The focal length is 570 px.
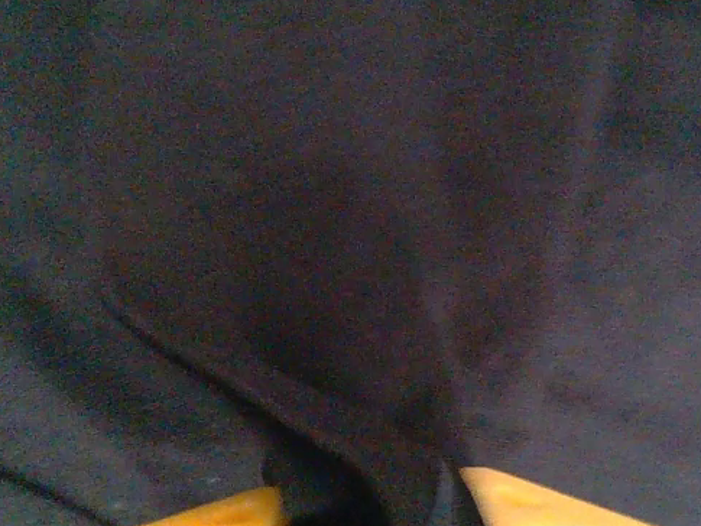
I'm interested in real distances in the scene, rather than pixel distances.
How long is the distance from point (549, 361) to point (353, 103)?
2.83 inches

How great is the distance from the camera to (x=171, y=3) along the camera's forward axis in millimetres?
86

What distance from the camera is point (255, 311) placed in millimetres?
105

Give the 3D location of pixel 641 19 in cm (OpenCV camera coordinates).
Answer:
(5.2, -4.4, 10.1)

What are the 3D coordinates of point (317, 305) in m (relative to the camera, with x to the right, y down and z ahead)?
(-0.006, 0.008, 0.107)

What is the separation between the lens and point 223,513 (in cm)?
7.5

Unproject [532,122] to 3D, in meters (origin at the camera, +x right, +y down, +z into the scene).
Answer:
(0.033, -0.026, 0.104)

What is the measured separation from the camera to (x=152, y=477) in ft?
0.37

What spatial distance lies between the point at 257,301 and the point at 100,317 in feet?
0.09

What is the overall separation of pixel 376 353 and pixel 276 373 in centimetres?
2.0

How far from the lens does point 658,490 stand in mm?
149

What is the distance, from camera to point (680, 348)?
0.13 metres

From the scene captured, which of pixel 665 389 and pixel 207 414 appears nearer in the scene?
pixel 207 414

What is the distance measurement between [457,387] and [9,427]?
8.7cm

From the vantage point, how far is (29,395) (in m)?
0.10

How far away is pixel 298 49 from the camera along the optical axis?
0.09 m

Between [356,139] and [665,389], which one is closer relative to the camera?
[356,139]

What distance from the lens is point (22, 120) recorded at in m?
0.09

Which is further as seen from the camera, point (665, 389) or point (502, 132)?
point (665, 389)

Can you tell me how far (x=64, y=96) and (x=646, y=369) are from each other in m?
0.13

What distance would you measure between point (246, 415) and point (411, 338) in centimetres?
3.5
